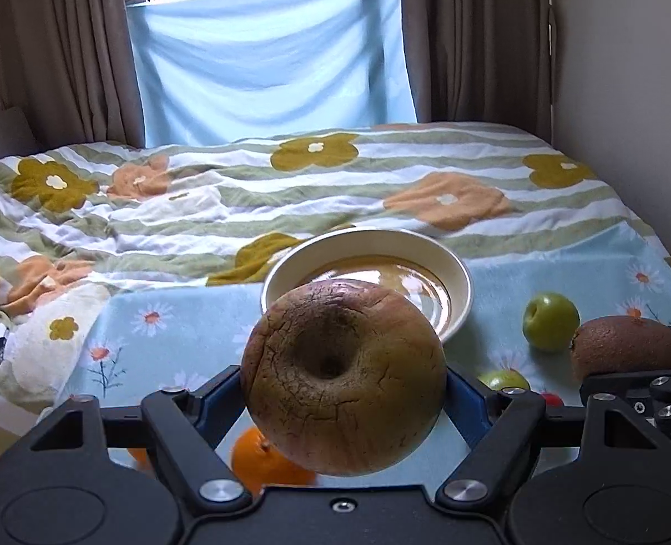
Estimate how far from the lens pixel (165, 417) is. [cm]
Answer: Measured from the camera, pixel (165, 417) is 8.6 centimeters away.
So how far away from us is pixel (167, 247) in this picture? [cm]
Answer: The distance between the lens and pixel (167, 247) is 90.6 centimeters.
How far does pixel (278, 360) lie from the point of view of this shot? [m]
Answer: The z-distance from the camera to pixel (278, 360) is 0.124 meters.
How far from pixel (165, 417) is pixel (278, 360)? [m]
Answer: As the crow flies, pixel (278, 360) to pixel (165, 417) is 0.044 meters.
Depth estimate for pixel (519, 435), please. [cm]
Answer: From the lens, pixel (519, 435) is about 7.6 centimeters away.
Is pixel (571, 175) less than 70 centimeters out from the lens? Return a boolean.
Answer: false
